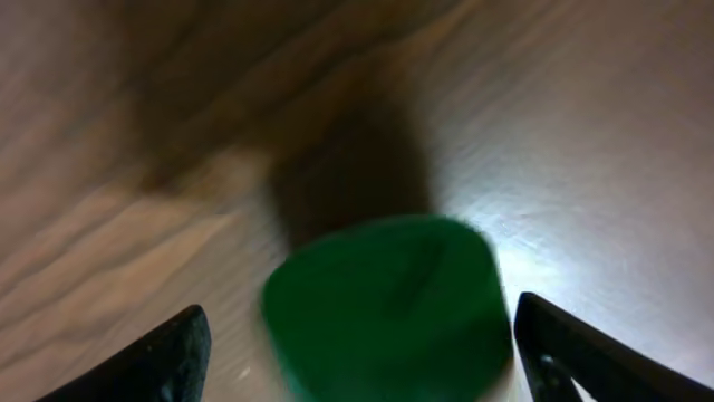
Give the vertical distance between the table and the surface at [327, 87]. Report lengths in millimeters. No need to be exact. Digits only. 0
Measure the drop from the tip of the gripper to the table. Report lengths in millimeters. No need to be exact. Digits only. 45
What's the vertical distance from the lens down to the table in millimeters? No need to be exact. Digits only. 123
